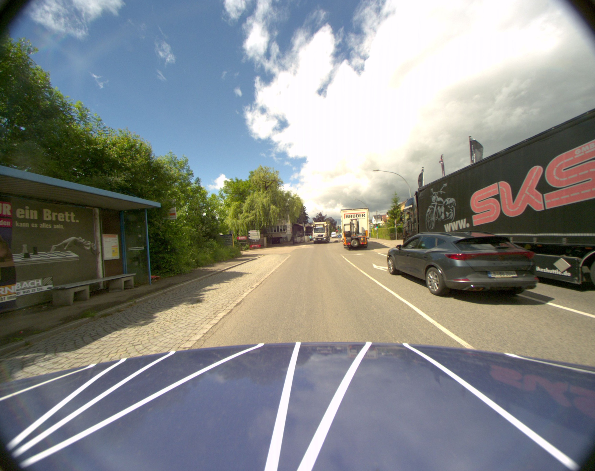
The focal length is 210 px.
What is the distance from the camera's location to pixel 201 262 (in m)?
12.8

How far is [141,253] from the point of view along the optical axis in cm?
722

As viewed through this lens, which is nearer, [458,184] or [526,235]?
[526,235]

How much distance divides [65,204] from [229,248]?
15.5 meters

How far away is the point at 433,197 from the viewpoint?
1056cm

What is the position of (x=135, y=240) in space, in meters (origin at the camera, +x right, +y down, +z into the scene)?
(-5.65, 0.09, 7.23)

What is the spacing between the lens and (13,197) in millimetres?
4357

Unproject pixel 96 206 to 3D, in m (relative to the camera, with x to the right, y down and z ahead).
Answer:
(-5.53, -0.86, 5.72)

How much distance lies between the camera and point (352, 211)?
64.6 feet

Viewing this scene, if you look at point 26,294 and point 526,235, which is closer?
point 26,294

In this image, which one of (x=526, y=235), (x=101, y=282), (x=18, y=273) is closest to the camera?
(x=18, y=273)

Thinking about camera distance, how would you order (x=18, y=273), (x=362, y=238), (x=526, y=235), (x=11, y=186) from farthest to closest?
(x=362, y=238)
(x=526, y=235)
(x=18, y=273)
(x=11, y=186)

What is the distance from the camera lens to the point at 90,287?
226 inches

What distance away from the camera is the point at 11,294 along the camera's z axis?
4.64 meters

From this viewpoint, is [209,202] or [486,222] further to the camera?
[209,202]

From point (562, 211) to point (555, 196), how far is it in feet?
1.28

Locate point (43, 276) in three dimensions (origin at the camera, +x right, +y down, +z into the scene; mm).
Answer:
(-6354, 967, 5210)

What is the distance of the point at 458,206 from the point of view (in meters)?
8.76

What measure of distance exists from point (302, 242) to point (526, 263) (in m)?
39.4

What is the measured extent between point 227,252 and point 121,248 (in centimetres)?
967

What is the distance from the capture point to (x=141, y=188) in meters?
7.82

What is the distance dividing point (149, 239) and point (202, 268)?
480cm

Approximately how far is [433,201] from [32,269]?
14.4 m
